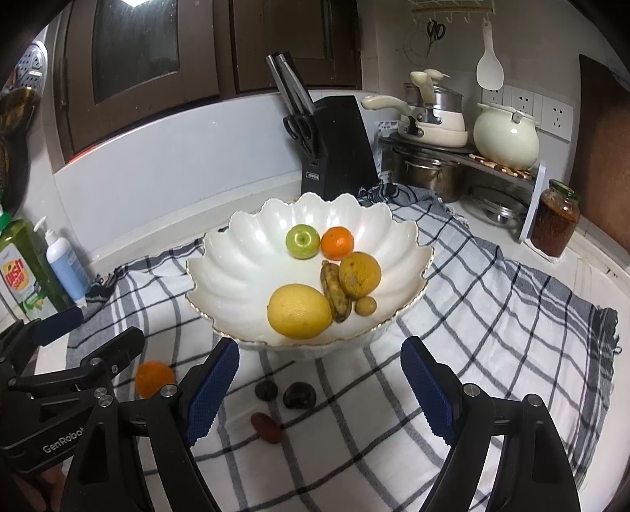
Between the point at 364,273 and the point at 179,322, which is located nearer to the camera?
the point at 364,273

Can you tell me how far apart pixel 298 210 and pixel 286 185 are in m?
0.17

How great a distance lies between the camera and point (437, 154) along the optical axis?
44.7 cm

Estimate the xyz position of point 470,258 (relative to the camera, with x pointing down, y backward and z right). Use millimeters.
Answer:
(1, -332, 244)

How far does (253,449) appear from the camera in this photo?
0.16 m

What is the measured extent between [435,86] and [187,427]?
0.62m

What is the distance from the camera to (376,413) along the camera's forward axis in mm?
180

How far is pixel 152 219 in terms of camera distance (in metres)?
0.41

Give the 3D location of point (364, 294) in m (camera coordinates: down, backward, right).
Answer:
(0.041, -0.256, 0.053)

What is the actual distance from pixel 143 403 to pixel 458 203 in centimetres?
64.5

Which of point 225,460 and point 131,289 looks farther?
point 131,289

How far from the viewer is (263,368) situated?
22.7cm

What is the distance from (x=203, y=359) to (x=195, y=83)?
47.2cm

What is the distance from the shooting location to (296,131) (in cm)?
42.9

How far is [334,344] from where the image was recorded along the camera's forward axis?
0.584 ft

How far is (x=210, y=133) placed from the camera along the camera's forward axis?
40.4cm

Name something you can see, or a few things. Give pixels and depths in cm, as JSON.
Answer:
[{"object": "lemon", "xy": [300, 311], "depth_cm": 21.9}, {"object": "brownish pear", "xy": [360, 274], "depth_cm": 25.1}, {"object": "small round fruit", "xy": [366, 306], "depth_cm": 25.2}, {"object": "reddish date", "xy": [268, 427], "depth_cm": 16.2}, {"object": "banana", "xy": [336, 291], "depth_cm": 26.1}]

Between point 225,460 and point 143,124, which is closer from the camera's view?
point 225,460
